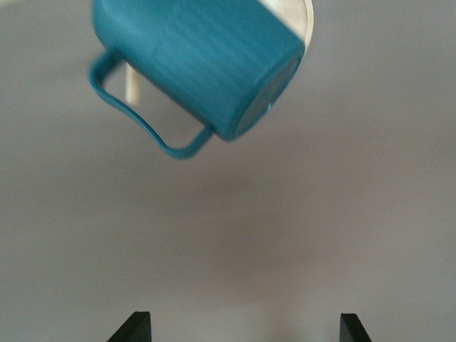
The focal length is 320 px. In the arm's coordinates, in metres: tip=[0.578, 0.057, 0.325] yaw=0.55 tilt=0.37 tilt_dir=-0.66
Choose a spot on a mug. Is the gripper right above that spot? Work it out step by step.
Mug: pixel (218, 53)
Going straight down, the gripper lands at: (228, 147)
Offset right in the picture ≈ -0.005 m
Offset up in the picture ≈ 0.124 m
Picture right, in the arm's axes = (cos(yaw), sin(yaw)) = (cos(0.55), sin(0.55)) = (0.853, 0.523)
Picture up, in the arm's axes = (-sin(yaw), cos(yaw)) = (-0.523, 0.853)
Move = offset right × picture right + offset up × picture up = -0.005 × (0.853, 0.523) + 0.124 × (-0.523, 0.853) = (-0.069, 0.103) m
Target = tip + move = (0.578, 0.057) + (-0.069, 0.103) = (0.509, 0.160) m
Length of the move = √((-0.069)² + 0.103²) = 0.124 m
Lined up (within 0.02 m)? 0.124 ≥ 0.02, so no
